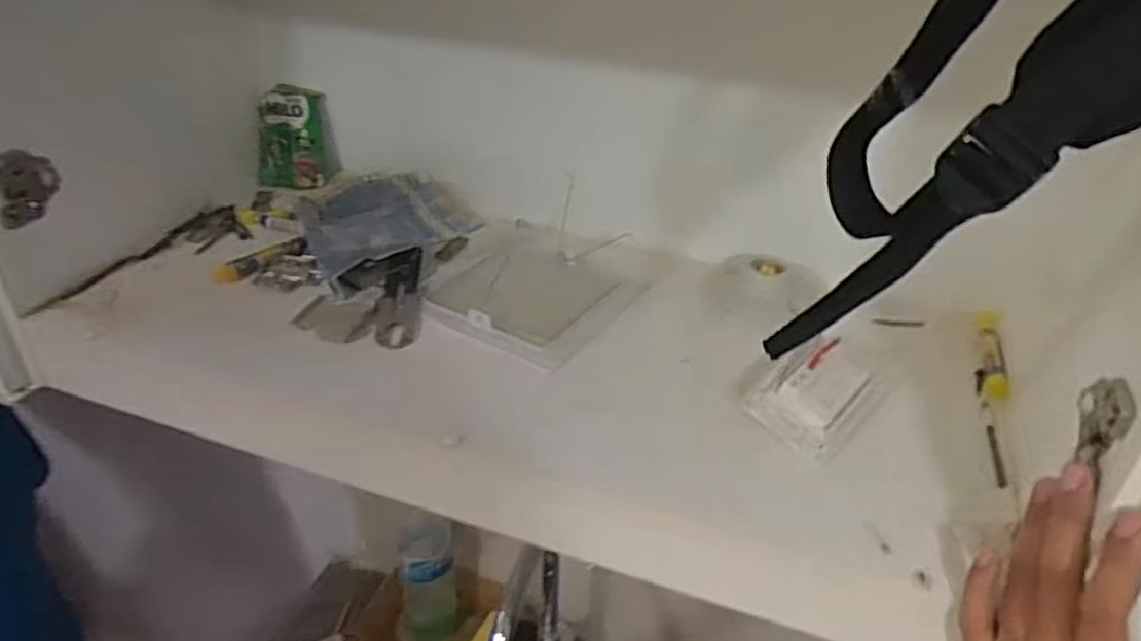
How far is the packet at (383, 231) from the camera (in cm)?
71.5
